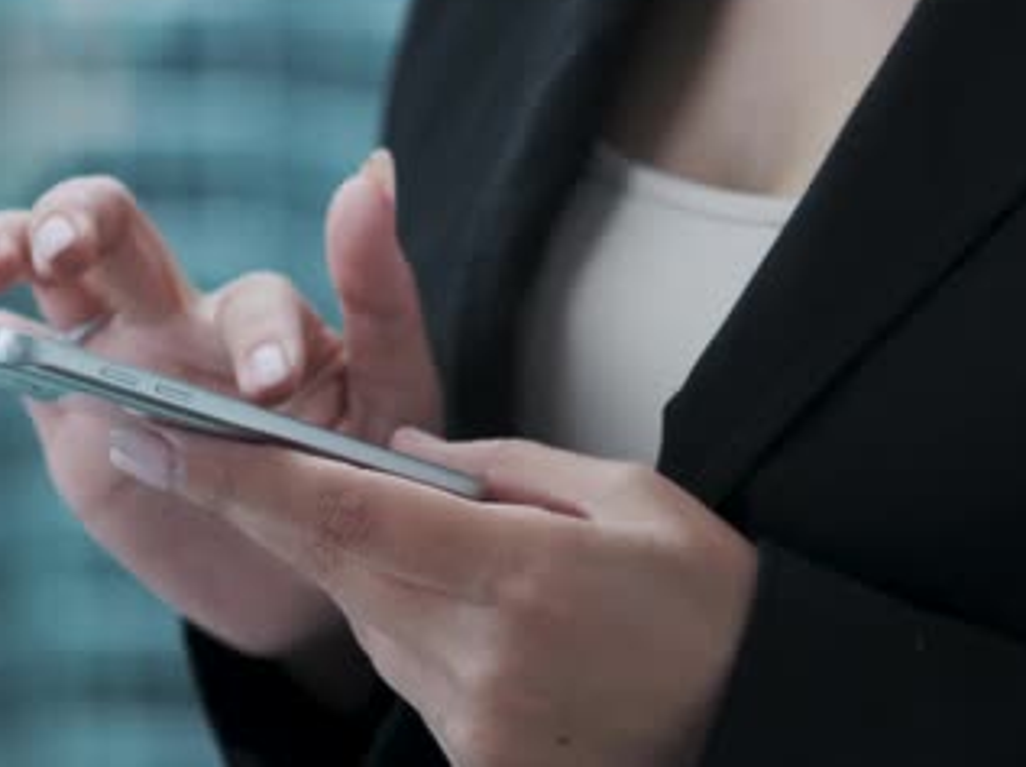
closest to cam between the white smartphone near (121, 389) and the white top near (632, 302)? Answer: white smartphone
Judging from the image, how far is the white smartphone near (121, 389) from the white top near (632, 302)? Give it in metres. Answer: 0.183
